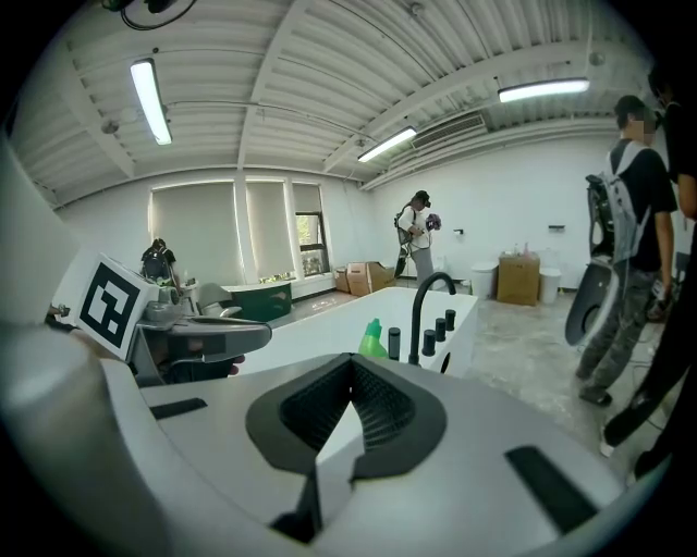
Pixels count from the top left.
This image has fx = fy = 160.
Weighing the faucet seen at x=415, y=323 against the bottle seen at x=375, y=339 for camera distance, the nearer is the bottle.
